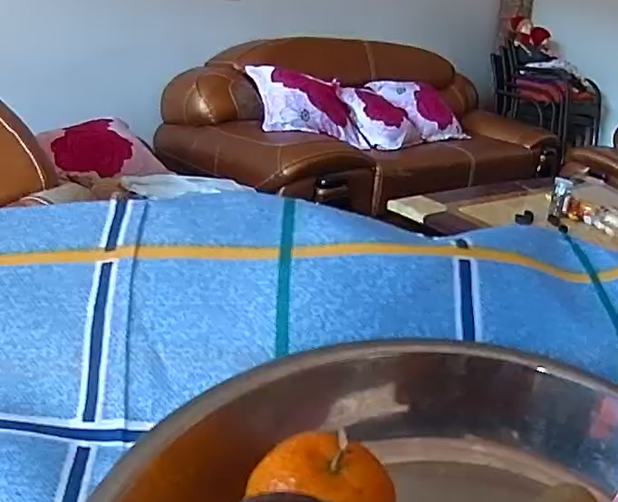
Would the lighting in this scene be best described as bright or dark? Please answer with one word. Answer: Bright
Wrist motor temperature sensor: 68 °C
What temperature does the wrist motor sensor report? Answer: The wrist motor sensor reports a temperature of 68 °C.
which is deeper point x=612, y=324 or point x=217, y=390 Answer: point x=612, y=324
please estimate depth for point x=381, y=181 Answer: 222.6 cm
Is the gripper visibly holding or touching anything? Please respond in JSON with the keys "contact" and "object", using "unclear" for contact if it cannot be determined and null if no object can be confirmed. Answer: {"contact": "unclear", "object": null}
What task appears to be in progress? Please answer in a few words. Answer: Handling fruit in a bowl
